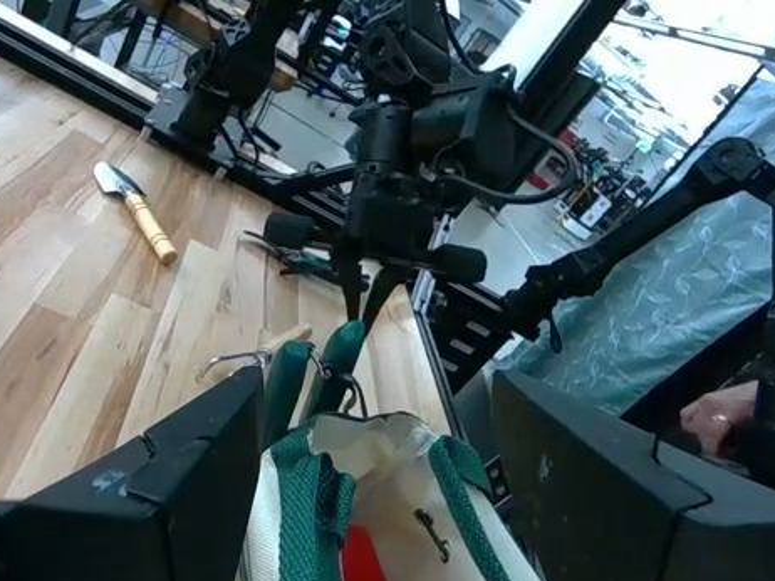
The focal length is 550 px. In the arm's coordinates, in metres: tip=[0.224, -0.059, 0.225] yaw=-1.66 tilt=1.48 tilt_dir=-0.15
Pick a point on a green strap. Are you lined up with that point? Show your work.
Green strap: at (453, 459)
Where the gripper would land if lowered straight down: below the image
Gap right in the image ≈ 0.106 m
Gap up in the image ≈ 0.115 m
Image right, in the arm's axes = (cos(yaw), sin(yaw)) = (cos(-1.66), sin(-1.66)) = (-0.089, -0.996)
Image up, in the arm's axes = (-sin(yaw), cos(yaw)) = (0.996, -0.089)
Move = gap right × image right + gap up × image up = 0.106 × (-0.089, -0.996) + 0.115 × (0.996, -0.089) = (0.105, -0.116) m
Goal = tip + move = (0.224, -0.059) + (0.105, -0.116) = (0.329, -0.175) m
Length of the move = √(0.105² + (-0.116)²) = 0.156 m
Lined up (within 0.02 m)? 0.156 ≥ 0.02, so no
